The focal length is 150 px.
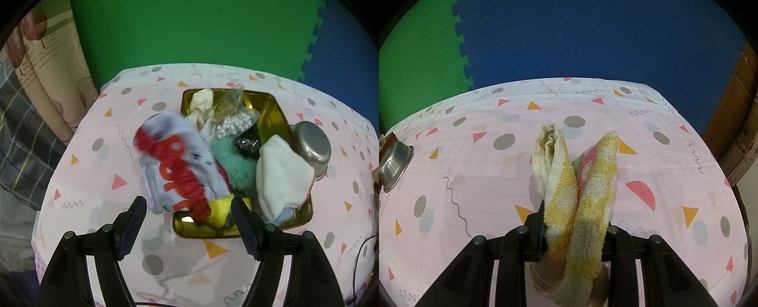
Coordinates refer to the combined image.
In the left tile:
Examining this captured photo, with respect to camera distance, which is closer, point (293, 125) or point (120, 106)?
point (293, 125)

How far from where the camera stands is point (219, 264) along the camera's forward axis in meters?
0.152

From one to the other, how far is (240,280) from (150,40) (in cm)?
59.1

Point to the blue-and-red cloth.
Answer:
(180, 165)

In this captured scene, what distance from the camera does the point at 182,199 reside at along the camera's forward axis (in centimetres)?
13.1

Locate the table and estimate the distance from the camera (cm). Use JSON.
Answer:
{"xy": [99, 188], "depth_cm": 21.0}

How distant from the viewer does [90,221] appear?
0.603ft

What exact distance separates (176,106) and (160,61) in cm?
24.4

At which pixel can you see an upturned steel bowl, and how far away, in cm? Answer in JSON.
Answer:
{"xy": [313, 144], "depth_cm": 17.8}

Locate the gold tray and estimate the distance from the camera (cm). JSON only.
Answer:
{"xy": [272, 111], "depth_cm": 23.4}

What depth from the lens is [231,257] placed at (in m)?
0.155

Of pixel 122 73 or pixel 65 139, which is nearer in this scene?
pixel 65 139

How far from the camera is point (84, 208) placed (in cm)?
19.4

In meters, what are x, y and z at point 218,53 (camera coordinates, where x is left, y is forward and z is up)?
(-0.086, 0.334, 0.314)

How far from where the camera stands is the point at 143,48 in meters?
0.347

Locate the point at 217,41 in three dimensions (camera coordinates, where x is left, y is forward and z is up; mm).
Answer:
(-81, 304, 336)

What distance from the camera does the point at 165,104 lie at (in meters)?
0.288

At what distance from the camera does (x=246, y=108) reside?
0.550ft

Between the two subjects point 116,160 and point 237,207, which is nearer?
point 237,207

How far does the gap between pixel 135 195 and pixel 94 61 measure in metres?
0.560

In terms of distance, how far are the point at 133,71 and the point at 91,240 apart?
0.484 meters
